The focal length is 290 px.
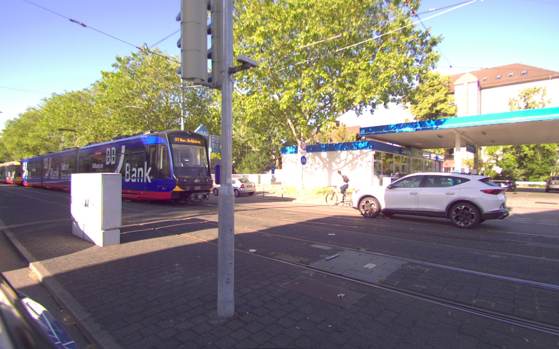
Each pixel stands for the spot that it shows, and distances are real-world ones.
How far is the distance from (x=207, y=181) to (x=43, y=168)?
24.4 m

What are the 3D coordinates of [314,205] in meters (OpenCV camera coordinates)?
(2.08, 1.66, 15.47)

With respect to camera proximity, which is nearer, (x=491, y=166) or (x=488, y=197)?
(x=488, y=197)

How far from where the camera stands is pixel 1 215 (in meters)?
10.6

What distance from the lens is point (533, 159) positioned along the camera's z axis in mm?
41568

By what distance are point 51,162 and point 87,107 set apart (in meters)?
16.1

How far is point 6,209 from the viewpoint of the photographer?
12404mm

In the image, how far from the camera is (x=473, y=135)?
23879 millimetres

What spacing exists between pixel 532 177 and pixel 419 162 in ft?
54.7

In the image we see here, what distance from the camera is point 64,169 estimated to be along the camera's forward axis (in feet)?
74.0

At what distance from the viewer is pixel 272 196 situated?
21.7 m

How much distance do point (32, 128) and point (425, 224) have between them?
8654 cm

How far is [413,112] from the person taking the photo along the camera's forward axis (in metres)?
53.5

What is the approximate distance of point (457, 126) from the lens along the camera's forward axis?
768 inches

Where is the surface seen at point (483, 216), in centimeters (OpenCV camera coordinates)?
(538, 107, 752)

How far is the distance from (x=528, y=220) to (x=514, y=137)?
23473 millimetres

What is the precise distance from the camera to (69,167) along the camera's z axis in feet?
71.0

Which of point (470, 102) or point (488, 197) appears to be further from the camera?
point (470, 102)

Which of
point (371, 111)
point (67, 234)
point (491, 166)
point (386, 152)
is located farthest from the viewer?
point (491, 166)

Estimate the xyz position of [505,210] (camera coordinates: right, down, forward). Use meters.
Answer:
(5.67, 0.89, 7.16)

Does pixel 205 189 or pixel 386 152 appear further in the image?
pixel 386 152

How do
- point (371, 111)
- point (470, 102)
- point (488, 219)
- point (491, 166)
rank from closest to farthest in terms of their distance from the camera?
point (488, 219) < point (371, 111) < point (491, 166) < point (470, 102)

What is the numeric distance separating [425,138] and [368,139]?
5.09 m
